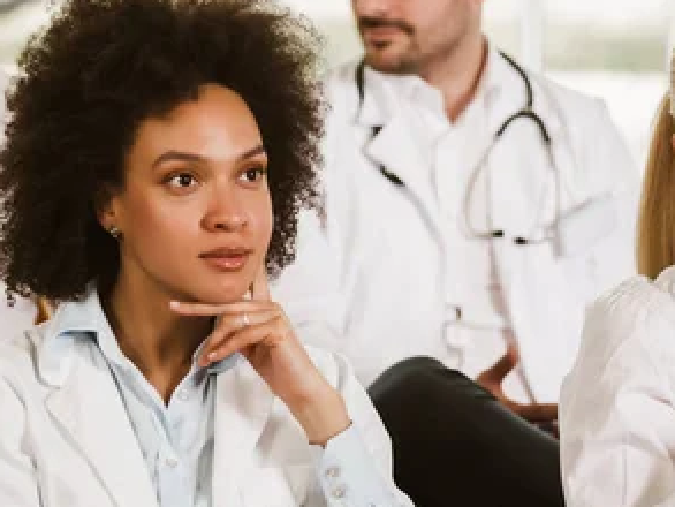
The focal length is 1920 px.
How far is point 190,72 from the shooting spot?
2.13m

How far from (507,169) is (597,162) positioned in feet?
0.63

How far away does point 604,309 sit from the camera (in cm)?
225

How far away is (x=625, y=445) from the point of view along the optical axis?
6.96 feet

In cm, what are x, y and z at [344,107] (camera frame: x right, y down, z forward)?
(1, -27, 349)

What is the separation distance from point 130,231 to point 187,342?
15cm

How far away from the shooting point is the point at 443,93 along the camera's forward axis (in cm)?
361

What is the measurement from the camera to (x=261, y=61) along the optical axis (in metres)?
2.20

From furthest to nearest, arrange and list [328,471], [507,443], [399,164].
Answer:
[399,164], [507,443], [328,471]

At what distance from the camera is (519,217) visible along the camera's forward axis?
3479 millimetres

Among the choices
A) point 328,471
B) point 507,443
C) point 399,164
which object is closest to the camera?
point 328,471

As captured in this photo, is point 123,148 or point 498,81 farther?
point 498,81

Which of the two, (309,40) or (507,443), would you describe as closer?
(309,40)

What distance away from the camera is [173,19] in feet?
7.08

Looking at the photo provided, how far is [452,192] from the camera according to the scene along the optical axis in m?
3.49

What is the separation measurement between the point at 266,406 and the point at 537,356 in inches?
52.6

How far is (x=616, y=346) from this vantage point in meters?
2.19

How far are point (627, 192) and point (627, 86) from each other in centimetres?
273

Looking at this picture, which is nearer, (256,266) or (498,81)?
(256,266)

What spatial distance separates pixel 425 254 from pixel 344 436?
1.42 metres

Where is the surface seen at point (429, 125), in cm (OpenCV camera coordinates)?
(17, -23, 353)

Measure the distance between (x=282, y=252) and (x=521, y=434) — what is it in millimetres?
577

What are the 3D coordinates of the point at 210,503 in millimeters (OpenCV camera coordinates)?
(-138, 272, 2078)
